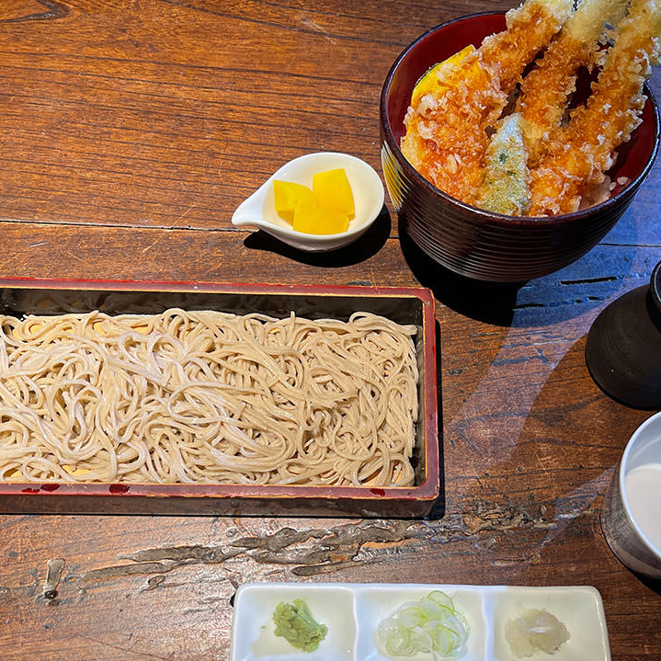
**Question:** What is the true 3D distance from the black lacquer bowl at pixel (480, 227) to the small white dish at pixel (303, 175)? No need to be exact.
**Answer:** Looks like 0.13 metres.

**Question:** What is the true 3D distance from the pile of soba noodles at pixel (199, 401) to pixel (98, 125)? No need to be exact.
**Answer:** Looks like 0.18 metres.

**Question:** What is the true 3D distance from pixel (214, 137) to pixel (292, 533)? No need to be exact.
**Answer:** Looks like 0.23 metres.

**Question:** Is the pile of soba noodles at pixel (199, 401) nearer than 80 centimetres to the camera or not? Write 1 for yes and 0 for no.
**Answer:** 1

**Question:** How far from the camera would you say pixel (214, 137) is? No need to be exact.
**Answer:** 0.49 metres or so.

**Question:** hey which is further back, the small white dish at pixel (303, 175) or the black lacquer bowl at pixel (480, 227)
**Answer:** The farther one is the small white dish.

